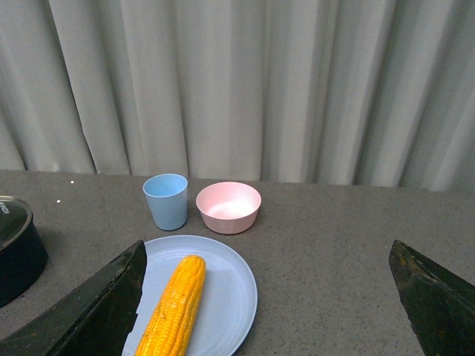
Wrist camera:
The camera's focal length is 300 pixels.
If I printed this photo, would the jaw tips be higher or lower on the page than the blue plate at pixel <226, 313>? The jaw tips are higher in the photo.
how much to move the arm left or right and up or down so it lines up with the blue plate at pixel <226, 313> Move 2.3 cm to the left and 27.4 cm down.
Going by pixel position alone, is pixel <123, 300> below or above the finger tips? Pixel <123, 300> appears below the finger tips in the photo.
